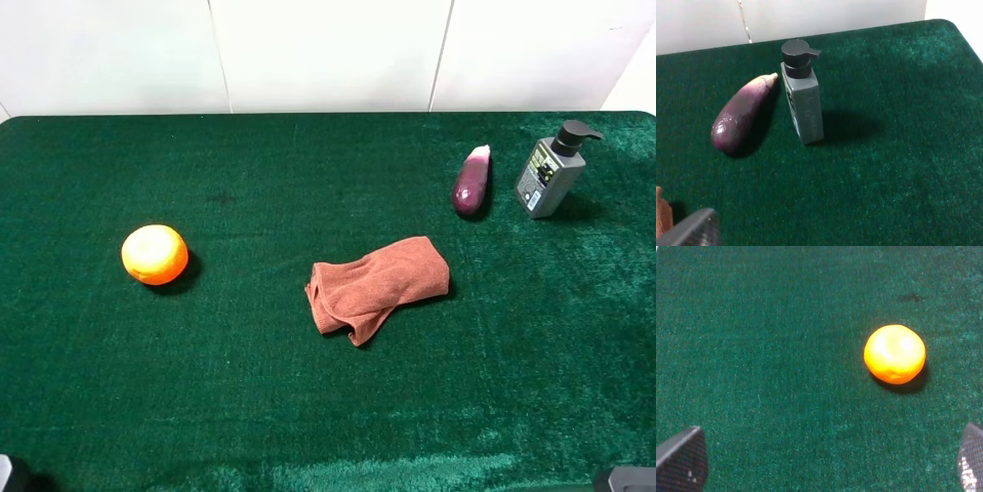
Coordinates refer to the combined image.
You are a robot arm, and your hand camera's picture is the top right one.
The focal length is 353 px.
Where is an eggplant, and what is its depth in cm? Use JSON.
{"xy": [742, 113], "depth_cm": 48.1}
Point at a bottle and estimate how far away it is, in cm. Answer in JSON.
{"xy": [802, 101], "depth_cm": 43.0}
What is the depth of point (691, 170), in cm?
46.9
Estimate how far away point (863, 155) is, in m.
0.48
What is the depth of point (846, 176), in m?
0.46
